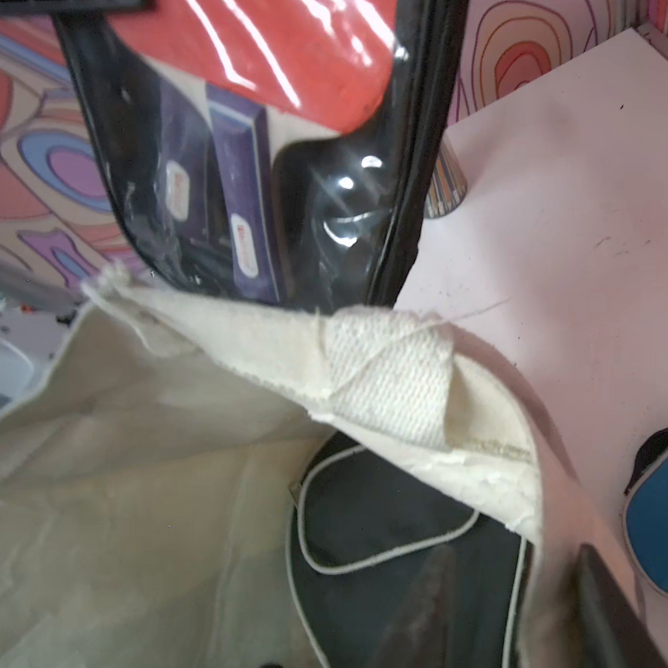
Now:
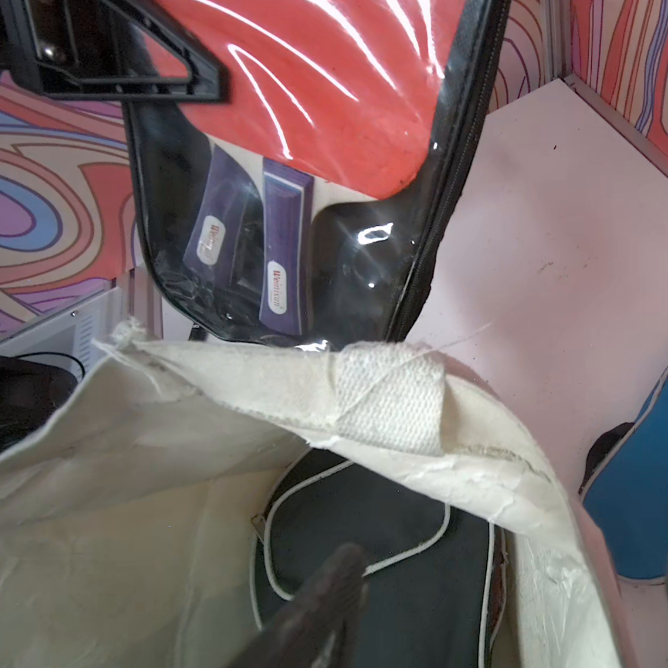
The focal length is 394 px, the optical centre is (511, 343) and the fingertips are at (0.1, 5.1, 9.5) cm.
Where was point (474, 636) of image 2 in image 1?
[500, 635]
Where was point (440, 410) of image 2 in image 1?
[445, 397]
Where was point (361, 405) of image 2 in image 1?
[356, 382]
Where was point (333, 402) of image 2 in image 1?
[326, 375]
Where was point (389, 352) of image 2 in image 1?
[387, 321]
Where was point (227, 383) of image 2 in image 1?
[218, 342]
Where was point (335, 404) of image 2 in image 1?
[328, 378]
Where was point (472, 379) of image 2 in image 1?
[491, 362]
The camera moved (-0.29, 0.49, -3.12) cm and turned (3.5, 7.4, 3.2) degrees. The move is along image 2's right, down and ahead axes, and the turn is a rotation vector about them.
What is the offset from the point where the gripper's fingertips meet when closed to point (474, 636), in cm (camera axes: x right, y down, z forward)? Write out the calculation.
Match in image 1: (500, 635)
Lens distortion: small
Without the rotation = (500, 635) rotated by (-3.5, -7.4, -3.2) degrees = (465, 679)
Parallax in y = 679 - 636 = 43 px
Pixels from centre = 679 - 343 = 336 px
Depth = (focal length * move down - pixels from centre * move ahead) / parallax = (394 * 0.49 - 336 * (-3.12)) / 43 = (193.06 - (-1048.32)) / 43 = 1241.38 / 43 = 28.9 cm
Right of the camera ~ -2.6 cm
Down from the camera ~ 20.0 cm
From the fingertips = (right, down, depth) - fingertips = (-2.6, 20.0, 28.9) - (0.1, 5.1, 9.5) = (-2.7, 14.9, 19.4) cm
Would the fingertips close on that exact spot? no
